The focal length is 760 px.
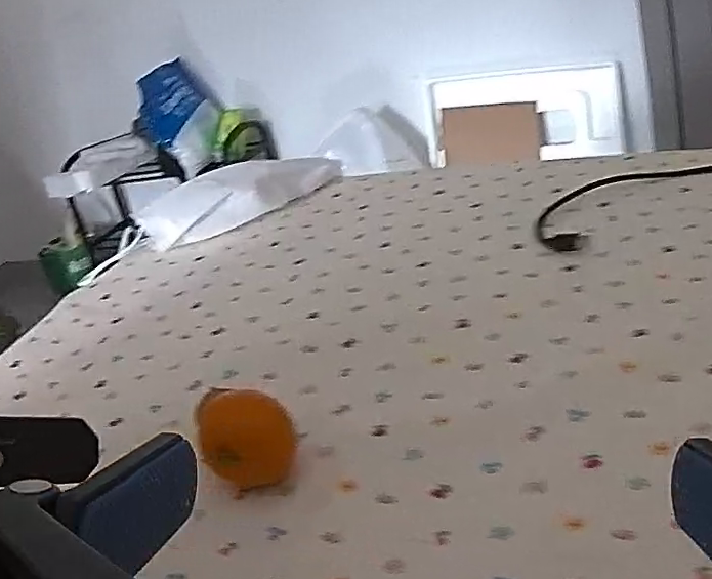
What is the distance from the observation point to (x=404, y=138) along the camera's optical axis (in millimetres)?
1850

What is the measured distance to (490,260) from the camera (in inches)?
17.13

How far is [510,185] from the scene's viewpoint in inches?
21.02

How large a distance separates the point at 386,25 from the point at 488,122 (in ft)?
1.164

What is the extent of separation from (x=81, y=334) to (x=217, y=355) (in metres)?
0.125

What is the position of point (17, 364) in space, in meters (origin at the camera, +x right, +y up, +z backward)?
(-0.218, -0.049, -0.457)

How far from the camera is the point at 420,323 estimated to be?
1.284 feet

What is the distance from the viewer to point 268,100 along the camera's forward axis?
80.29 inches

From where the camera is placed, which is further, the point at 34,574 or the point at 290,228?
the point at 290,228

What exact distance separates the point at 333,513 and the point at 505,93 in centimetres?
161.0

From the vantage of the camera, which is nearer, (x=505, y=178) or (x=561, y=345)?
(x=561, y=345)

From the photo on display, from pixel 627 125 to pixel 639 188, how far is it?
132.7 centimetres

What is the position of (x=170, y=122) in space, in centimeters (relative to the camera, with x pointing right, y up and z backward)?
(-48.4, 42.6, -191.0)

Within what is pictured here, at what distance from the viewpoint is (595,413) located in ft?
0.957

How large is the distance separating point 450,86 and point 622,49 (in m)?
0.426

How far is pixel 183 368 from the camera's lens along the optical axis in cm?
40.8

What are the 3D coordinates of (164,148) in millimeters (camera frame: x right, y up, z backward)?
(-508, 367, -1953)

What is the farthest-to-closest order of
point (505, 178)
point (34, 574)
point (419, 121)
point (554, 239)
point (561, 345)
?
point (419, 121)
point (505, 178)
point (554, 239)
point (561, 345)
point (34, 574)

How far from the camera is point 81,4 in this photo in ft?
6.944

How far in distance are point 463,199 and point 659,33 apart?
4.221ft

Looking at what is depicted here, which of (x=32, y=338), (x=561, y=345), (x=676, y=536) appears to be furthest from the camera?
(x=32, y=338)

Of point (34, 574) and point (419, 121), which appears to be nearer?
point (34, 574)

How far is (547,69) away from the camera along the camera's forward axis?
1713 millimetres
